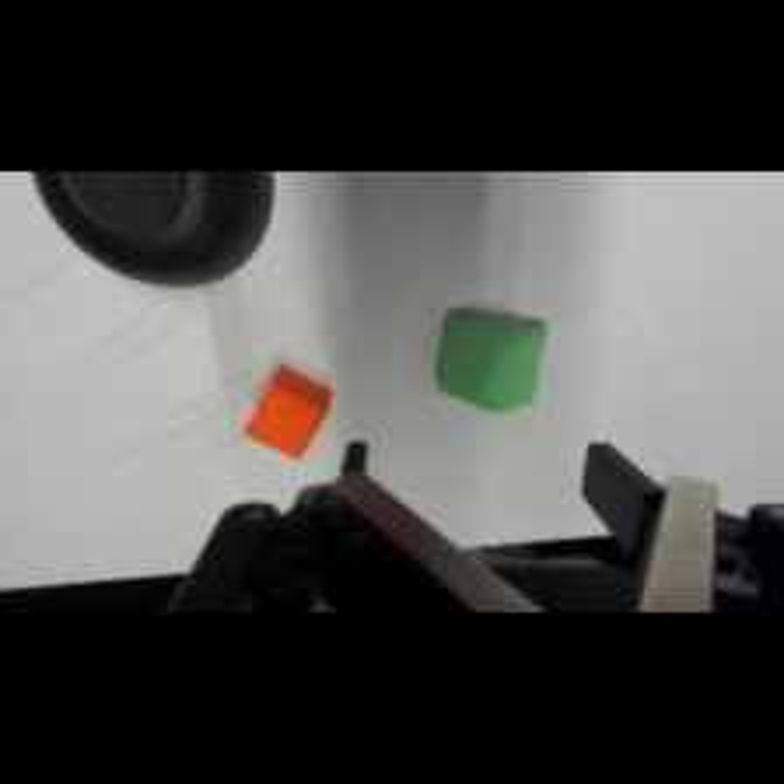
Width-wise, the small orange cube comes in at 5.1 cm.
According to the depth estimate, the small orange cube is 36.9 cm from the camera.
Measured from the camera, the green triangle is 37.0 cm away.
